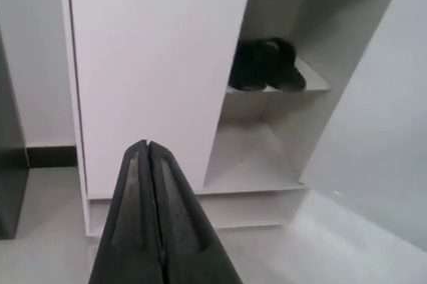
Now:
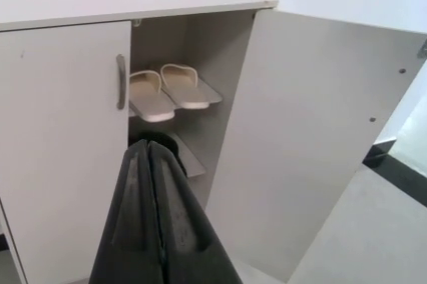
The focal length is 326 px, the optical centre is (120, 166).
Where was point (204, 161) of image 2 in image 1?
[330, 71]
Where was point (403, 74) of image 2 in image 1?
out of view
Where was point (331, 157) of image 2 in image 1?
out of view
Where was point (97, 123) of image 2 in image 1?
out of view
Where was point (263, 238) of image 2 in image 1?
[400, 179]
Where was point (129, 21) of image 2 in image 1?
out of view
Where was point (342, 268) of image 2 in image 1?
out of view
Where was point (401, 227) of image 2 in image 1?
out of view
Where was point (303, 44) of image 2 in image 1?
out of view
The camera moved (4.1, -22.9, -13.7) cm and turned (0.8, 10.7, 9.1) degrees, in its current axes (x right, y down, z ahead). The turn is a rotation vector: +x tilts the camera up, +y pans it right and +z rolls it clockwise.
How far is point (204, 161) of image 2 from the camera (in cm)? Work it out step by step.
Same point in image 1: (330, 71)
Lens distortion: small
With the camera's turn undone = (330, 71) rotated by (-0.8, -10.7, -9.1) degrees = (237, 60)
Shift in y = 60 − 161 = -101 px
Pixels from centre = 60 − 166 = -106 px
Depth = (focal length × move down − pixels from centre × move ahead) ÷ shift = (326 × (-22.9) − (-106) × (-13.7)) ÷ (-101) = (-7465.4 − 1452.2) ÷ (-101) = -8917.6 ÷ (-101) = 88.3 cm
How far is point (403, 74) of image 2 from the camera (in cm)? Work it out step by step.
Same point in image 1: out of view, so can't triangulate
Depth ≈ 55.4 cm
